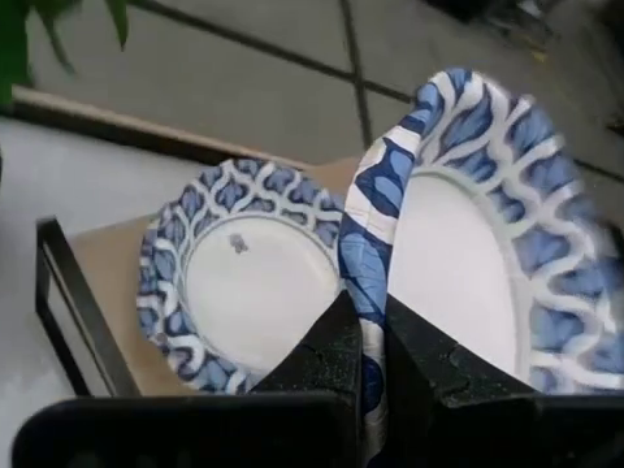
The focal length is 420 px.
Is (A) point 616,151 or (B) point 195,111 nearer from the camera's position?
(B) point 195,111

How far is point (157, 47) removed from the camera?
168.7 centimetres

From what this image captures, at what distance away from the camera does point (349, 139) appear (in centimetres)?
198.7

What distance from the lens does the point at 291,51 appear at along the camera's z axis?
203.2 centimetres

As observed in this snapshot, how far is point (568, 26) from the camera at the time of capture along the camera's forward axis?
3.472 metres

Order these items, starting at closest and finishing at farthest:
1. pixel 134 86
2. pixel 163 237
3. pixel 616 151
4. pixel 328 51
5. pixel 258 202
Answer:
1. pixel 163 237
2. pixel 258 202
3. pixel 134 86
4. pixel 328 51
5. pixel 616 151

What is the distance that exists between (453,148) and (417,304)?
6.1 centimetres

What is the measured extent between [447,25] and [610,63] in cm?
191.1

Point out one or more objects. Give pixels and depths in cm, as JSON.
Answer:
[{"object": "blue-patterned bowl", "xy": [480, 247], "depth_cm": 17.6}]

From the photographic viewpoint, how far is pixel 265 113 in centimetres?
180.7

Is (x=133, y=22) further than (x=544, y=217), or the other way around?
(x=133, y=22)

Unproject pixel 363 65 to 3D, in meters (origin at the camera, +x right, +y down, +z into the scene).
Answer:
(0.269, -0.880, 2.195)

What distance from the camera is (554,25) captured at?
10.890 ft

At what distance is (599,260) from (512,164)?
0.054 m

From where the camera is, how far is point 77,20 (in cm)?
156.6

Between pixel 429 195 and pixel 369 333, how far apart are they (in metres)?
0.092

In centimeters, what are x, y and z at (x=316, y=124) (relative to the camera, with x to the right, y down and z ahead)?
(2.2, -50.0, 192.4)

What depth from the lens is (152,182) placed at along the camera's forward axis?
0.512m
